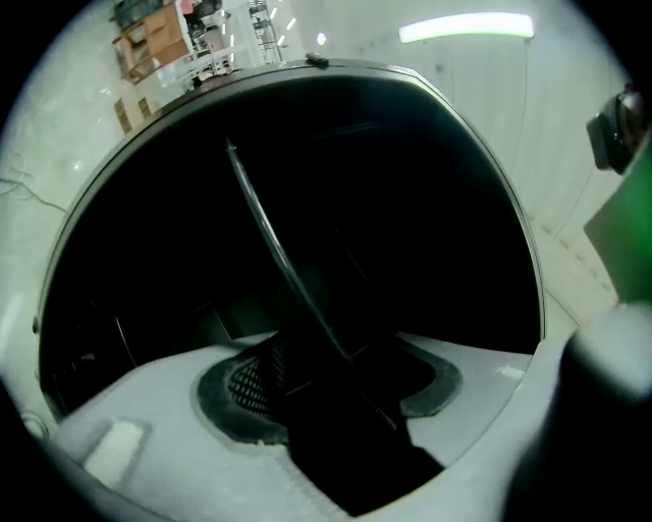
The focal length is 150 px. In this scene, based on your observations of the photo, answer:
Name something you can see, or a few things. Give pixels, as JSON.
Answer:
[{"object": "shelf", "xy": [275, 246]}]

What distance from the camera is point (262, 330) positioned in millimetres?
289
